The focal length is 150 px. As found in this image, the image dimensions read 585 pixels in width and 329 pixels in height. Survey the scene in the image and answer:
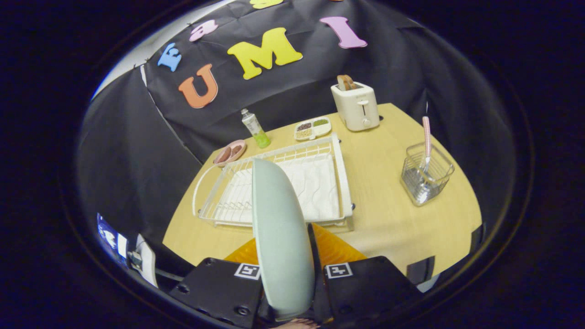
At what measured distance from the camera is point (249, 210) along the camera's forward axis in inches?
15.65

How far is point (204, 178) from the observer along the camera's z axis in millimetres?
722

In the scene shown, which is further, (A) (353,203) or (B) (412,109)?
(B) (412,109)

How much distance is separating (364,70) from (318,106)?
1.267ft

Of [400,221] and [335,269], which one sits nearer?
[335,269]

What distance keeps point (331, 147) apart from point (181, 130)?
111.1 centimetres

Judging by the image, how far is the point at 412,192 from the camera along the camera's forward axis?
0.233 m

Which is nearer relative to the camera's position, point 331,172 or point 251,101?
point 331,172

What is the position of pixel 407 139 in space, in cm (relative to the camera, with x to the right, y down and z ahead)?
(36.9, -11.2, 37.8)

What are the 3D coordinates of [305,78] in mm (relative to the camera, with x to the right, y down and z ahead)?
(45, -555, 654)

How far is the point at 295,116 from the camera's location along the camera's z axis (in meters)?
0.834

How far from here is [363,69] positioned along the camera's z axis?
1.838ft

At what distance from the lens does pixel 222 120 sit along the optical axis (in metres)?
0.852

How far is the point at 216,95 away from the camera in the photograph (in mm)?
714

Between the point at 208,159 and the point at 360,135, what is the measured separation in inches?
40.60

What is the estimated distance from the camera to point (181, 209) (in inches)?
22.42

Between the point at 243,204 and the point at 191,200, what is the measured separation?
40.7cm

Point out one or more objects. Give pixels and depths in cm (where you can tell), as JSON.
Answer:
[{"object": "clear basket", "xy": [426, 176]}, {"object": "divided snack tray", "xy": [312, 128], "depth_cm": 64.9}, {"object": "cream toaster", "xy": [356, 106], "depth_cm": 41.8}, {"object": "spoon", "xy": [427, 139]}, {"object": "small bottle", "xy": [255, 128], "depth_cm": 61.2}, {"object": "pale green plate", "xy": [279, 233]}]
